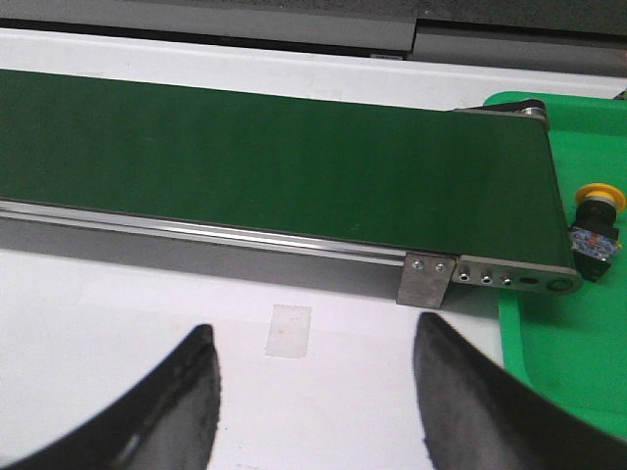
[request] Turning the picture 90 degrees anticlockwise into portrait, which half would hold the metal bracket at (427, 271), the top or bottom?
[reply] Top
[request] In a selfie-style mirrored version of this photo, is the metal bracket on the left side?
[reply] Yes
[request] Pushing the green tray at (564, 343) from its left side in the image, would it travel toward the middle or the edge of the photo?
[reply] The edge
